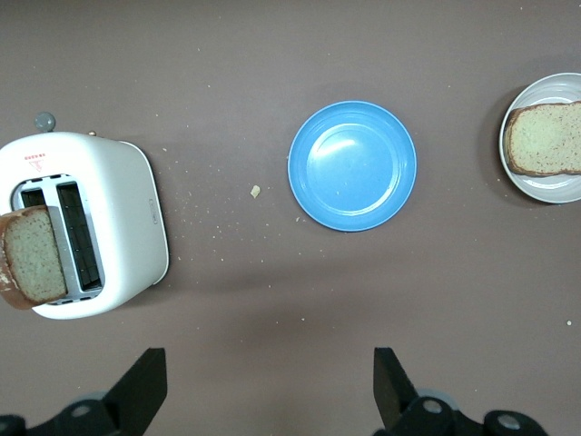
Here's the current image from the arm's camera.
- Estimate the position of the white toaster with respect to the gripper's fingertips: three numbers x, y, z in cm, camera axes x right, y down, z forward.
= (-19.8, -6.5, 26.6)
